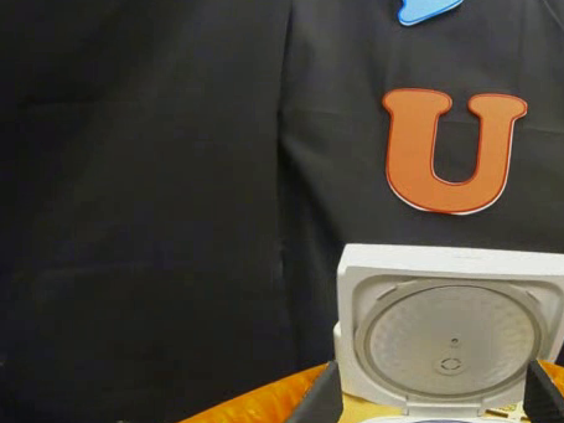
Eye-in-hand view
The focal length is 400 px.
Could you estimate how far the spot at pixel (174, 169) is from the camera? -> Somewhere near 30.1 in.
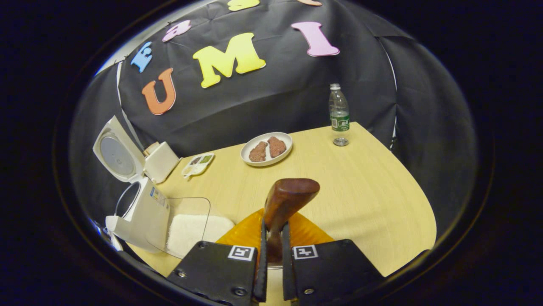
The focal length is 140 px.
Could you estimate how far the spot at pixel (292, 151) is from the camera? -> Somewhere near 18.7 in.
